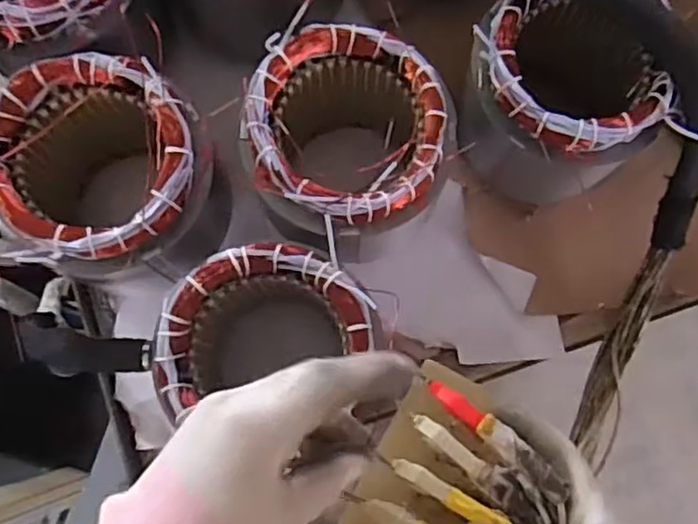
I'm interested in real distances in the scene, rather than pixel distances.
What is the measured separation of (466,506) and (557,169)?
0.297m

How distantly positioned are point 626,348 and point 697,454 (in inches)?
42.81

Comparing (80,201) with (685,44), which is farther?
(80,201)

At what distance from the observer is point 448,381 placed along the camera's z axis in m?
0.403

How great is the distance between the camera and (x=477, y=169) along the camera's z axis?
57.7cm

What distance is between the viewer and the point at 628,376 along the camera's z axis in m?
1.419

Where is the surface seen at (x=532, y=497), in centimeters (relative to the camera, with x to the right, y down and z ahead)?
(11.4, 14.6, 39.8)

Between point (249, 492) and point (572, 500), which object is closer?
point (249, 492)

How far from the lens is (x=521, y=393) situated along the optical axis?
1.323 metres

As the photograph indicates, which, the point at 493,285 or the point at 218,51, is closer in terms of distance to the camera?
the point at 493,285

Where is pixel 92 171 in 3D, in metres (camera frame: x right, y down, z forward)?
(-0.230, -0.080, 0.613)

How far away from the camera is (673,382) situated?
1.452m

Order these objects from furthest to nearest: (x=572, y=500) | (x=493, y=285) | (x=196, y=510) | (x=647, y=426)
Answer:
(x=647, y=426), (x=493, y=285), (x=572, y=500), (x=196, y=510)

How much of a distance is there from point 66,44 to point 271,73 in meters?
0.165

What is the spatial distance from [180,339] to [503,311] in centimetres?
28.5

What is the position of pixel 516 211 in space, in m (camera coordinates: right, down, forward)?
(0.157, -0.046, 0.610)

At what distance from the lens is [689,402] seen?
1.456m

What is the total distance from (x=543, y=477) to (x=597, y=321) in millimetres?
259

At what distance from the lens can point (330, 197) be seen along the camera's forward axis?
448 mm

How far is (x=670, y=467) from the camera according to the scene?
1.397 m

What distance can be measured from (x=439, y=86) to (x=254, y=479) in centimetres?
29.8

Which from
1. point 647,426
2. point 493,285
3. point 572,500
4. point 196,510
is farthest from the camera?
point 647,426

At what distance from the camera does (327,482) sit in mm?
323
